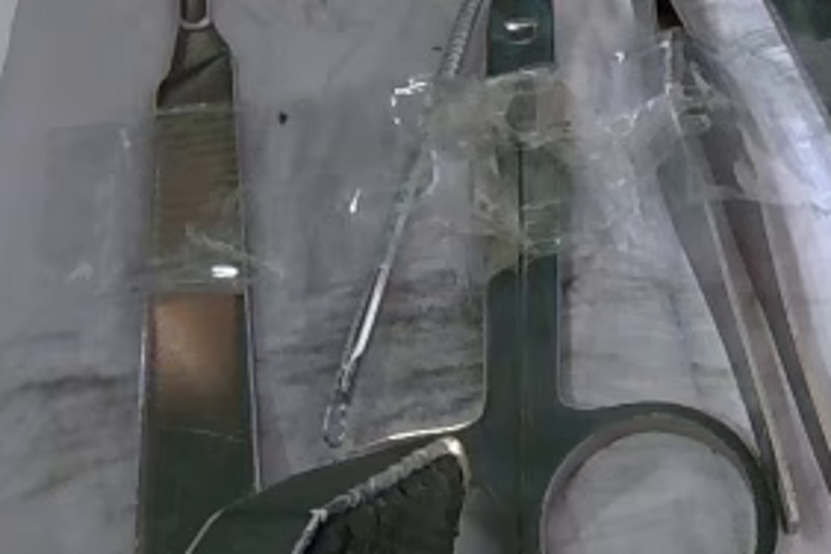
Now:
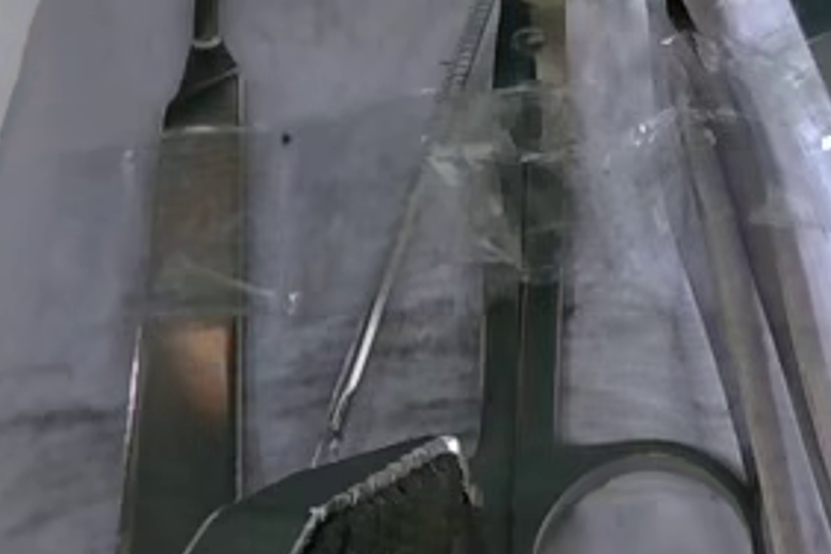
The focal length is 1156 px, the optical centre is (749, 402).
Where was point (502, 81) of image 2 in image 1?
[495, 67]
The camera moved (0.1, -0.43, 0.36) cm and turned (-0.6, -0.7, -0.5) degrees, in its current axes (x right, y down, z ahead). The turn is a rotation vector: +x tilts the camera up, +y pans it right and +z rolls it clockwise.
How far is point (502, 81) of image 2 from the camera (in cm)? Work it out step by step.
Match in image 1: (495, 67)
Lens distortion: small
With the camera's turn undone = (495, 67) rotated by (0.6, 0.7, 0.5) degrees = (512, 53)
Shift in y = 53 − 81 = -28 px
Pixels from centre = 53 − 402 = -349 px
Depth = (focal length × move down − pixels from centre × move ahead) / shift = (1156 × (-0.43) − (-349) × 0.36) / (-28) = (-497.08 − (-125.64)) / (-28) = -371.44 / (-28) = 13.3 cm
